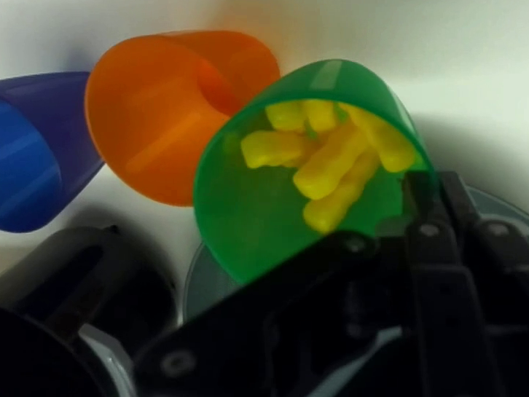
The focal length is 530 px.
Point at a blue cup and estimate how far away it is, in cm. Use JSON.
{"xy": [1, 152], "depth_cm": 31.0}
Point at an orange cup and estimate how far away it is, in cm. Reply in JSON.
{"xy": [154, 108], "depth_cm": 27.1}
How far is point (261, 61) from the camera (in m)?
0.270
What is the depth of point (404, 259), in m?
0.120
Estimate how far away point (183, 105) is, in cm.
29.0
